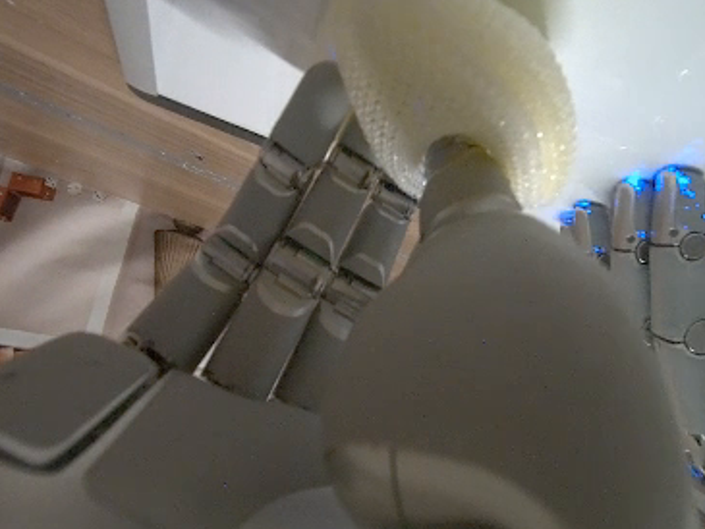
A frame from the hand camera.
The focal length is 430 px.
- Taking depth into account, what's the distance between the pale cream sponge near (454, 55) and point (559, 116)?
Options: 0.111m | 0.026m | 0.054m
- 0.026m
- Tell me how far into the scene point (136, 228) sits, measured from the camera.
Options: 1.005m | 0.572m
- 0.572m
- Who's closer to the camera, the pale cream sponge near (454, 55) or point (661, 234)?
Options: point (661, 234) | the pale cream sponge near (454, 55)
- the pale cream sponge near (454, 55)
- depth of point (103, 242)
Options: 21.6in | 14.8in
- 21.6in
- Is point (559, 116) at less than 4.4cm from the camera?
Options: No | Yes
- No
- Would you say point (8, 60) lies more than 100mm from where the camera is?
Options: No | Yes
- Yes
